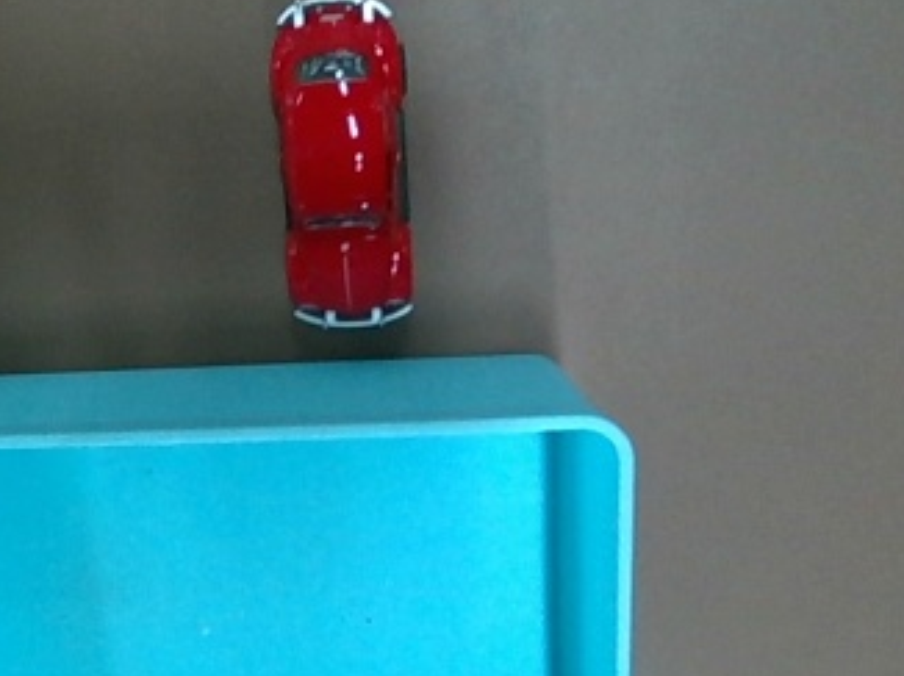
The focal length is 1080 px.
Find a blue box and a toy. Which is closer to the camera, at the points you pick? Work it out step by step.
Blue box: at (253, 635), depth: about 44.7 cm
Toy: at (339, 81), depth: about 35.5 cm
Compare the depths: 35.5 < 44.7
Answer: toy
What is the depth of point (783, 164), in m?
0.384
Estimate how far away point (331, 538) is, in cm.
43.2
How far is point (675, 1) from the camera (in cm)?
37.2
